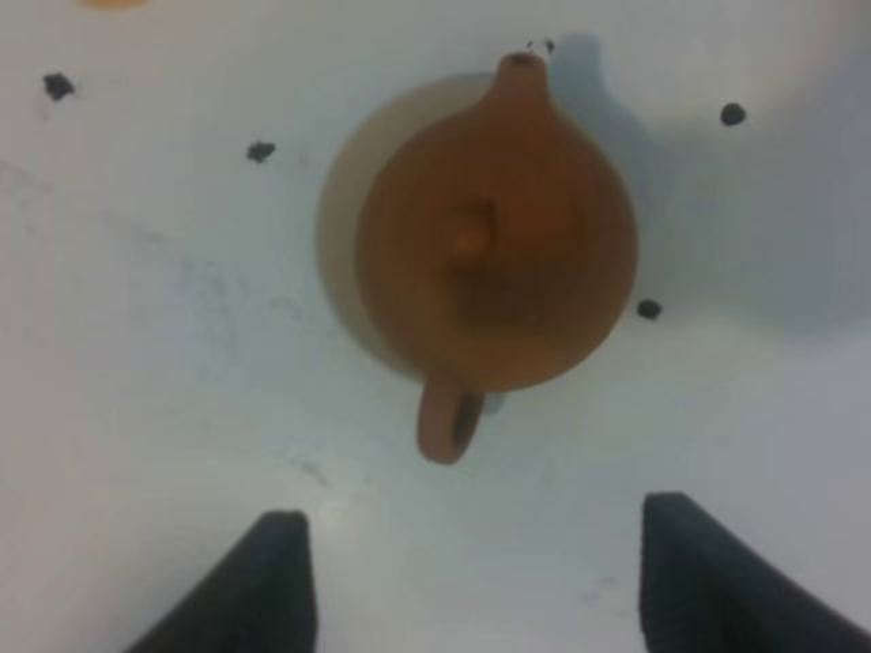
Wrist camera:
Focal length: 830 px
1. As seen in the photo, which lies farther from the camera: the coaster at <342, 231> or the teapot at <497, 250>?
coaster
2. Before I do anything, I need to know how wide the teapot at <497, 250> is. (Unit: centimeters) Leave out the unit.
8.3
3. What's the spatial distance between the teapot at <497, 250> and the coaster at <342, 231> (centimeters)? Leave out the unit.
9.3
